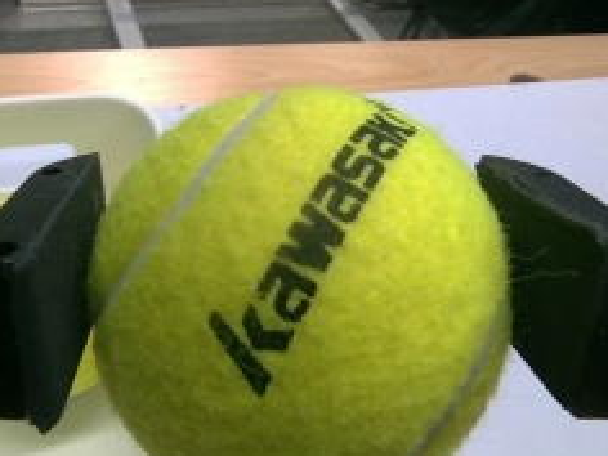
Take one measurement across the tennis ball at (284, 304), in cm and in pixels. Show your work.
True size: about 6.5 cm
Edges: (95, 327), (507, 279)
Size in pixels = sqrt((507 - 95)^2 + (327 - 279)^2) = 415 px
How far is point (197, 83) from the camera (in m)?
0.434
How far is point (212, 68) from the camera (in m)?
0.451
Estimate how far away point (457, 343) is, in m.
0.077
